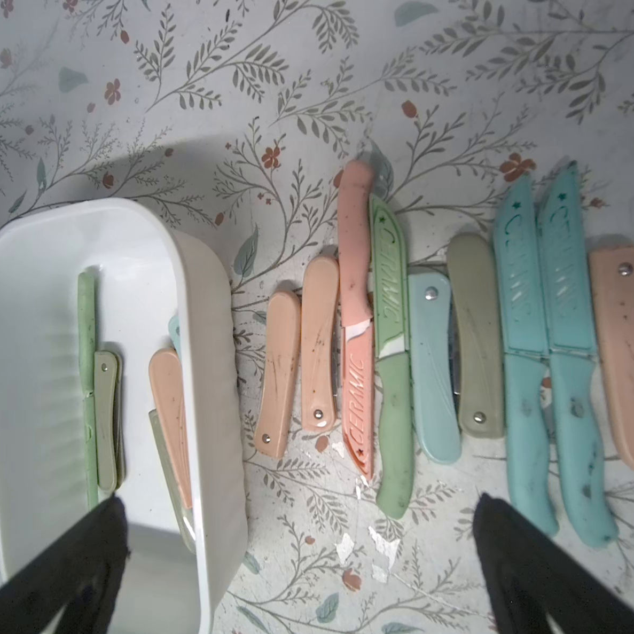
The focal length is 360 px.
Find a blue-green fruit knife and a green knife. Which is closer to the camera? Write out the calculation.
Blue-green fruit knife: at (560, 219), depth ≈ 17.3 cm
Green knife: at (389, 243), depth ≈ 20.1 cm
Compare the depths: 17.3 < 20.1
Closer: blue-green fruit knife
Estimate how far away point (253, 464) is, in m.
0.242
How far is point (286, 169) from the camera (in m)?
0.225
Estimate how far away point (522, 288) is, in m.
0.179
